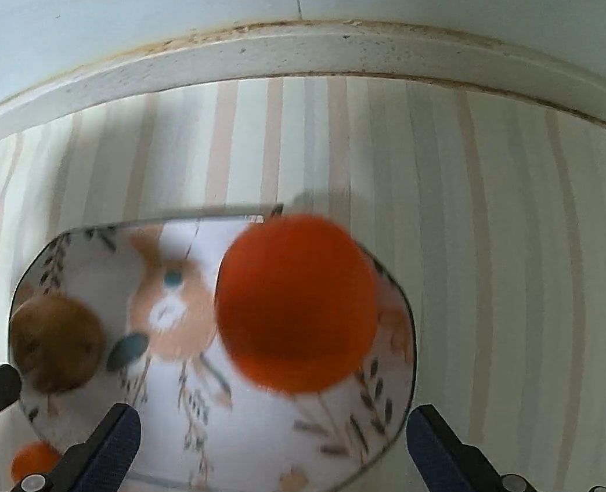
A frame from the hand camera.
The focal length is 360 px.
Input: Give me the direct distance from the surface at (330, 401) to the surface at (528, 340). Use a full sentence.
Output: The vector from the surface at (330, 401) to the surface at (528, 340) has a length of 139 millimetres.
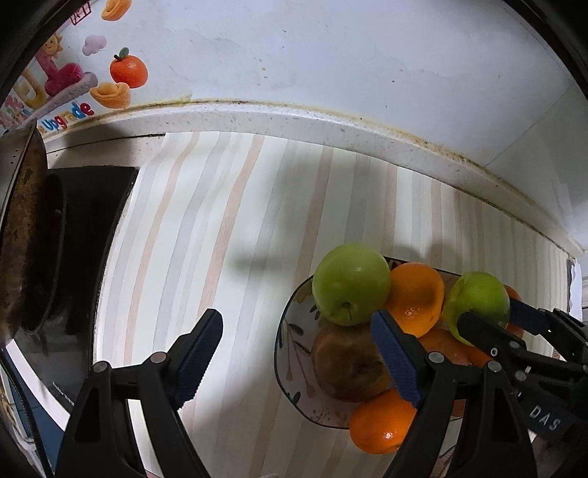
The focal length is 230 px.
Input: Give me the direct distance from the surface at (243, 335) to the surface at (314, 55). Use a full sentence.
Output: The vector from the surface at (243, 335) to the surface at (314, 55) has a length of 259 millimetres.
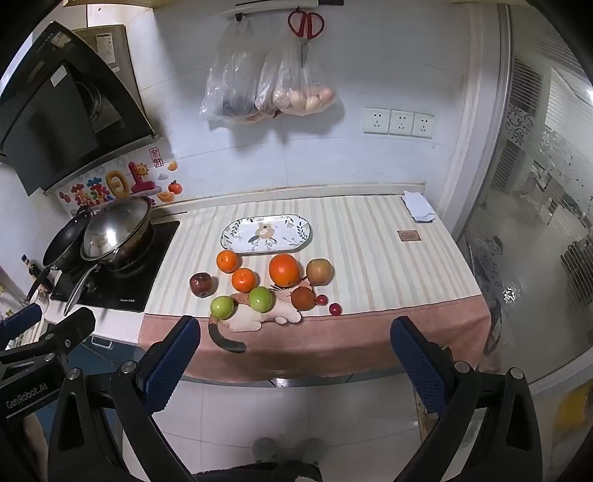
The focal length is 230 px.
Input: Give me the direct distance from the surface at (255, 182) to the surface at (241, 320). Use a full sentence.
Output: The vector from the surface at (255, 182) to the surface at (241, 320) has a length of 504 millimetres.
